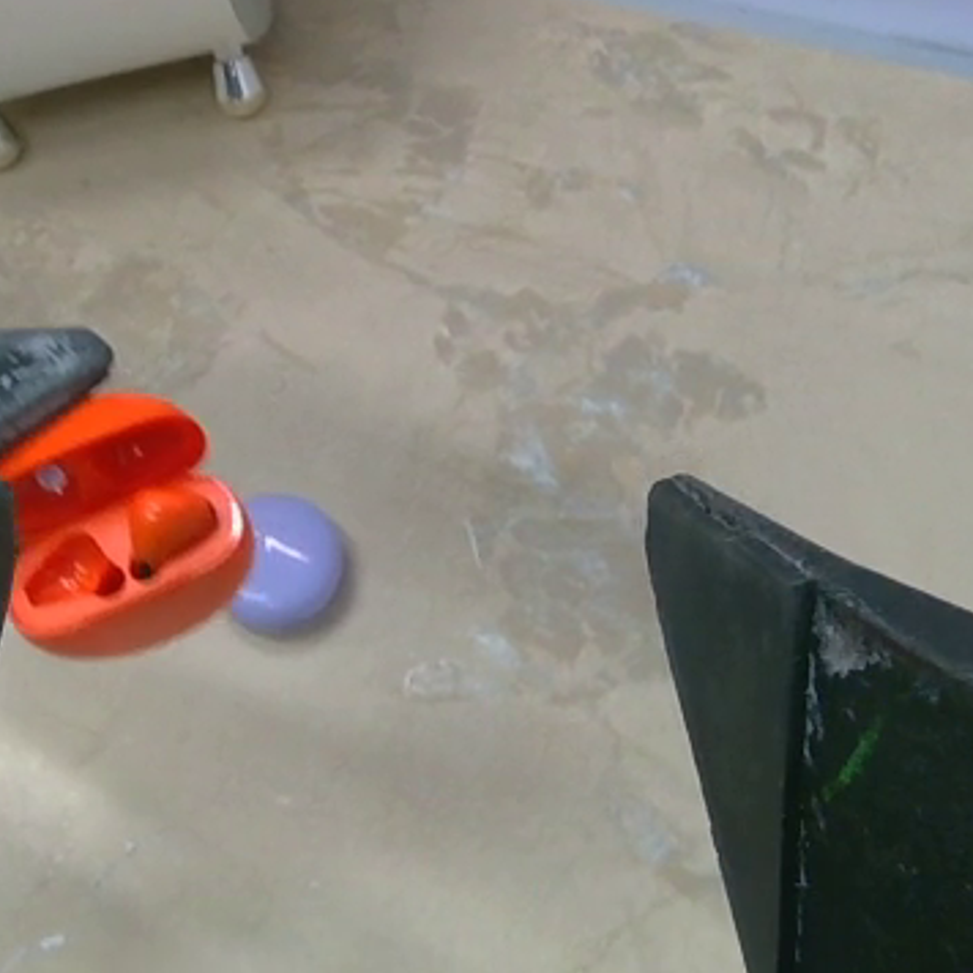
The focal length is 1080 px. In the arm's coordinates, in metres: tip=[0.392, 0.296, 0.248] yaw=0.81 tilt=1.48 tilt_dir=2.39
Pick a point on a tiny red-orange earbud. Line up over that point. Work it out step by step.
Tiny red-orange earbud: pixel (170, 520)
Where the gripper would land: (470, 833)
Offset right in the image ~ -0.040 m
Offset up in the image ~ 0.024 m
Image right, in the arm's axes = (cos(yaw), sin(yaw)) = (cos(0.81), sin(0.81)) = (0.689, 0.724)
Image up, in the arm's axes = (-sin(yaw), cos(yaw)) = (-0.724, 0.689)
Move = offset right * image right + offset up * image up = -0.040 * (0.689, 0.724) + 0.024 * (-0.724, 0.689) = (-0.045, -0.012) m
New position = tip + move = (0.392, 0.296) + (-0.045, -0.012) = (0.347, 0.284) m
Length of the move = sqrt((-0.045)**2 + (-0.012)**2) = 0.047 m
Lined up already (within 0.02 m)? 0.047 >= 0.02, so no
